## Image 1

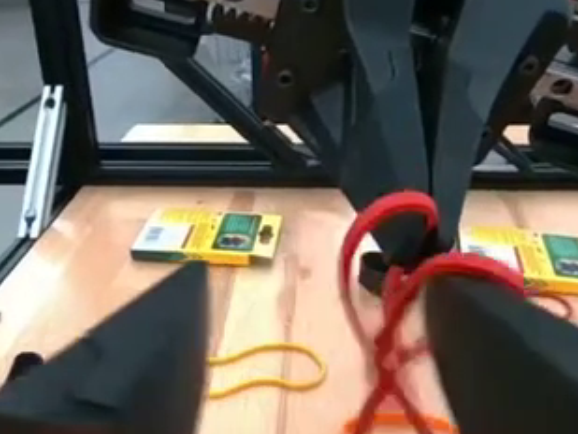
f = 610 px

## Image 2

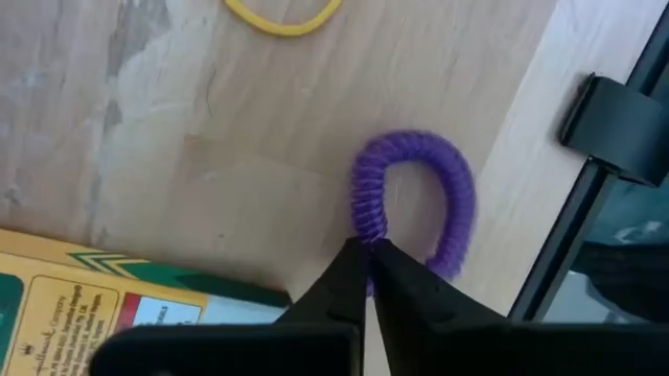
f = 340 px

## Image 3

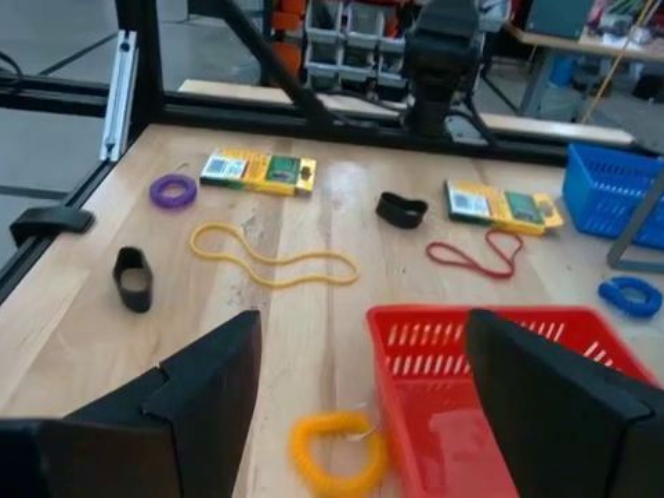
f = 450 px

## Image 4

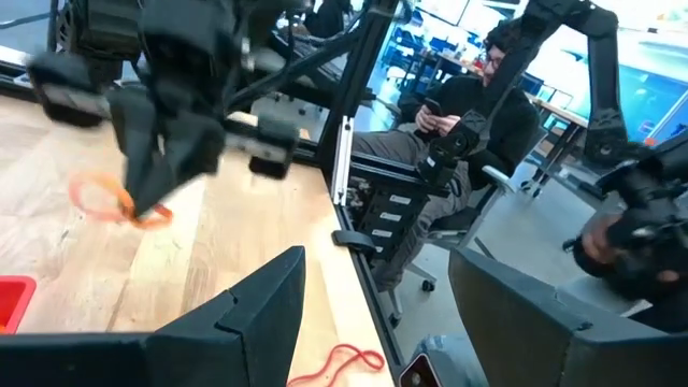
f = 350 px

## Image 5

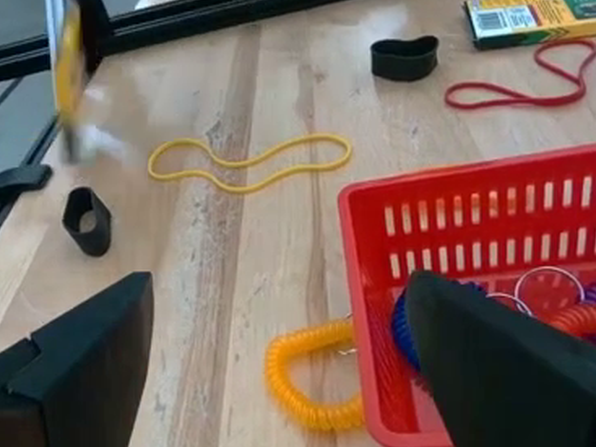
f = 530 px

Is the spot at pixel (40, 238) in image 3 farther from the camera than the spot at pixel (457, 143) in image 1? Yes
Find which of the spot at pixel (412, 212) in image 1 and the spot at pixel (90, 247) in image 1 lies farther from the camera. spot at pixel (90, 247) in image 1
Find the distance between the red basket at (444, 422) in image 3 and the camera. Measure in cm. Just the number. 27.3
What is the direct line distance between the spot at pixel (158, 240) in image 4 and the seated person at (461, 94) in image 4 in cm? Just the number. 143.4
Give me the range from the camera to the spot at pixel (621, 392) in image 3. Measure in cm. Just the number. 6.6
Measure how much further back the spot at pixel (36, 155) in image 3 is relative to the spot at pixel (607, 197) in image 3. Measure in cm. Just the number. 163.5
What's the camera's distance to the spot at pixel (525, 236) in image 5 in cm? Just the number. 24.1
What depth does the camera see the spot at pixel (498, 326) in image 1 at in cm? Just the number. 8.1
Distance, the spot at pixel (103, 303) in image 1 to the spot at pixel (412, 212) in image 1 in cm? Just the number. 36.8
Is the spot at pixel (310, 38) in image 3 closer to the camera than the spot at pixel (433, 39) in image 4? Yes
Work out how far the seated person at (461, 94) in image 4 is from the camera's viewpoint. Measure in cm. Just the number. 150.7
